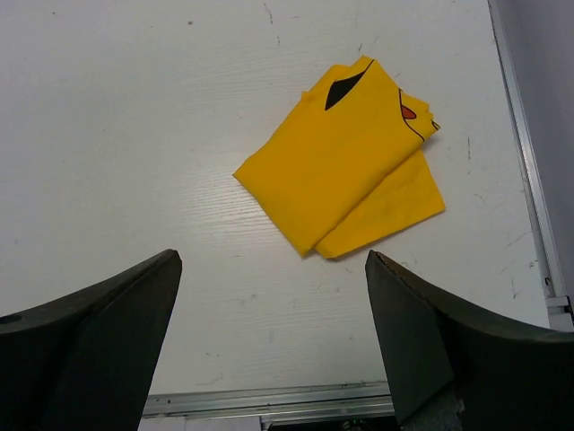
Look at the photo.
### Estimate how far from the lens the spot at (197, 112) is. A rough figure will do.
Depth: 45 cm.

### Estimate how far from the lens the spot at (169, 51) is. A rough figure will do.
Depth: 47 cm.

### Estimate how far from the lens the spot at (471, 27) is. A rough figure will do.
Depth: 43 cm.

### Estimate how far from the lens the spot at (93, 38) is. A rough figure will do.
Depth: 48 cm.

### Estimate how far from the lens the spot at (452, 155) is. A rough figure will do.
Depth: 42 cm.

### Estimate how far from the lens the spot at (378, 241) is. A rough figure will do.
Depth: 41 cm.

